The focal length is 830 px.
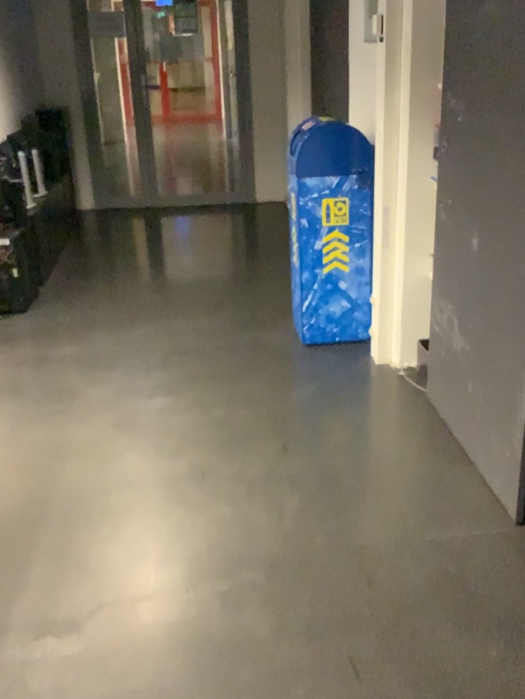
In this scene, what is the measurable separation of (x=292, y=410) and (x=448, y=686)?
1680 mm

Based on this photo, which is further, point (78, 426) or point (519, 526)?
point (78, 426)

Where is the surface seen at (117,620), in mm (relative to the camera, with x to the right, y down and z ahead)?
(-396, 741, 2271)

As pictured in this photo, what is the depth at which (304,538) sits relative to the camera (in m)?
2.62

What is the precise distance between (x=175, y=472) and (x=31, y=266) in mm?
2361

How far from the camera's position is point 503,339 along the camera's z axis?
8.73 feet

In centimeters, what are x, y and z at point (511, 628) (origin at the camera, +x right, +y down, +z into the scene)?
(66, 74, 216)

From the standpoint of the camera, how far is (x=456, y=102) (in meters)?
2.91

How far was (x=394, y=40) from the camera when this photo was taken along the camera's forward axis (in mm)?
3413

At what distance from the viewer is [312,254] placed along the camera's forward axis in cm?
409

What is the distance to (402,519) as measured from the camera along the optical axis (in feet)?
8.84

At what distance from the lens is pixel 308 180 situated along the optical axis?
3960 millimetres

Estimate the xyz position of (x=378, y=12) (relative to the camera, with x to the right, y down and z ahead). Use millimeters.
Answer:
(483, -1396, 3495)

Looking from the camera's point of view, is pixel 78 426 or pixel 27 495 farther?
pixel 78 426

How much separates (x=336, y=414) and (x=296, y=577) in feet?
3.74

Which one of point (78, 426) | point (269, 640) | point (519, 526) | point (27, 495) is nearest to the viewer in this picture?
point (269, 640)

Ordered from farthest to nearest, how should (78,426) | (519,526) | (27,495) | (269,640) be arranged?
1. (78,426)
2. (27,495)
3. (519,526)
4. (269,640)

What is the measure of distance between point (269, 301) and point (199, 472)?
1999mm

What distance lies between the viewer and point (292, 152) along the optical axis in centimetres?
395

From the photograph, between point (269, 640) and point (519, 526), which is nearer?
point (269, 640)

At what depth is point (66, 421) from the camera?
3487mm

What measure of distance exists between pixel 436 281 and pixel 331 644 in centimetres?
165

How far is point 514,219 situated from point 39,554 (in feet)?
5.84
